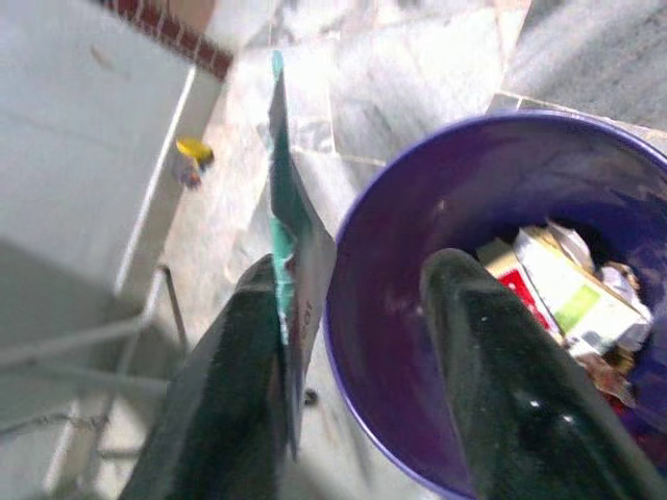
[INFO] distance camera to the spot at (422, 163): 37.4 cm.
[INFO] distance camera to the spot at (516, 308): 6.9 cm.
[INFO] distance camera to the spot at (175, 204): 111.7 cm.
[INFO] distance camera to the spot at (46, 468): 110.0 cm.
